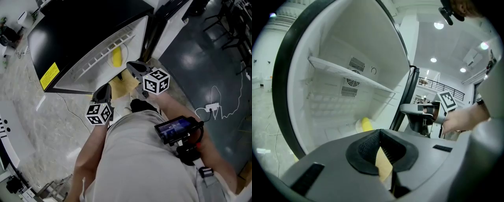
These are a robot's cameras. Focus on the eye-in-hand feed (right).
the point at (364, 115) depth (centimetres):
44
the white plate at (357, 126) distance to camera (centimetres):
32
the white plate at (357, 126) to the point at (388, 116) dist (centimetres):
19
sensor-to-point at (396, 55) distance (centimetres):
21
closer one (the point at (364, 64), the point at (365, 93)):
point at (364, 64)
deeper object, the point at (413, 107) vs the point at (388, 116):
point at (388, 116)
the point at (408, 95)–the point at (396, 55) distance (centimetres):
22
